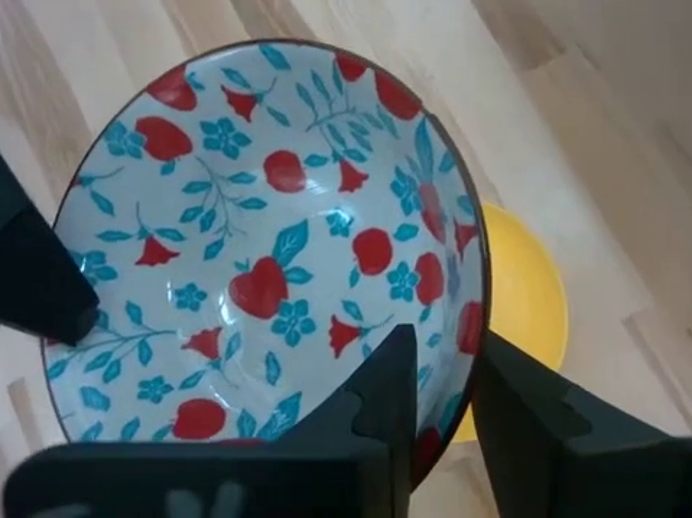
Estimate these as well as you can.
Q: Looking at the image, does the yellow bowl at (525, 293) sit to the right of the end effector?
A: Yes B: No
A: A
Q: How far forward of the tool tip is the yellow bowl at (525, 293), along the tool axis?
A: 1.2in B: 0.6in C: 5.5in D: 2.6in
A: C
